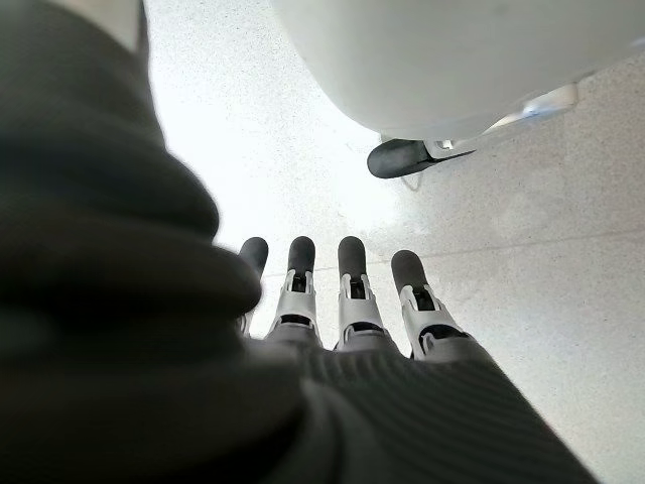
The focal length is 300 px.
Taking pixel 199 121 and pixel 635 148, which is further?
pixel 199 121

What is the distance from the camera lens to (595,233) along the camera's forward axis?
0.46 m

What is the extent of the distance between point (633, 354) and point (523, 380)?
171 mm

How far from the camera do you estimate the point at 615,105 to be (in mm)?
416

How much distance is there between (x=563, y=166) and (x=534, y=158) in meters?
0.04

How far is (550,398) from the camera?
49.7 cm

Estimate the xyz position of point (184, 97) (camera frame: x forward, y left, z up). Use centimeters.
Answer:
(58.5, 22.1, 28.9)

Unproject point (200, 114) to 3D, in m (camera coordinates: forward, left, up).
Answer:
(0.587, 0.192, 0.256)

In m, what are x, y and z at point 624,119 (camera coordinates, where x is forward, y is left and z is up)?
(0.417, -0.475, 0.181)

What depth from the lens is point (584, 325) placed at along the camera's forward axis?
1.554 ft

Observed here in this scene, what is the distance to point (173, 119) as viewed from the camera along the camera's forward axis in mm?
602

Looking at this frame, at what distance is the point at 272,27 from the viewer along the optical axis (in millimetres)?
520

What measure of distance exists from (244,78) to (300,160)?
0.18 meters

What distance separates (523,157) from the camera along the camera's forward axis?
1.508 feet

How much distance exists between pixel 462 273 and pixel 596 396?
29.6 centimetres

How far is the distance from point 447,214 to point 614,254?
25.5 centimetres

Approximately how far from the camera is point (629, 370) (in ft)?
1.52

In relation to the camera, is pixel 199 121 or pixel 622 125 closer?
pixel 622 125

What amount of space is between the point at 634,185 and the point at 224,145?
2.220 feet

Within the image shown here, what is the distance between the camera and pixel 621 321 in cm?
46.3
